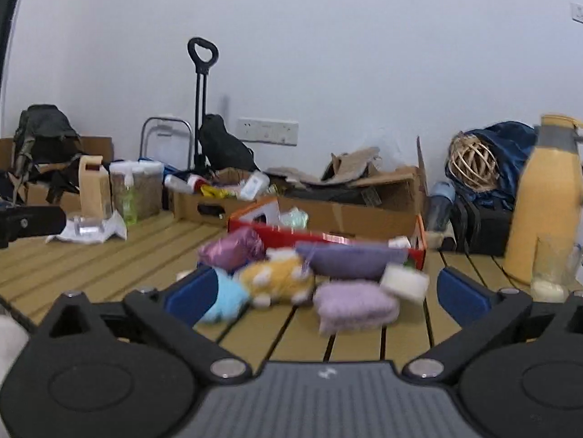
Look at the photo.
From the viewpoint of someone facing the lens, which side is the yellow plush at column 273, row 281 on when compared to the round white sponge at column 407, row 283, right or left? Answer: Right
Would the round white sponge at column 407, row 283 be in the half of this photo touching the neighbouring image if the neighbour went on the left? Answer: No
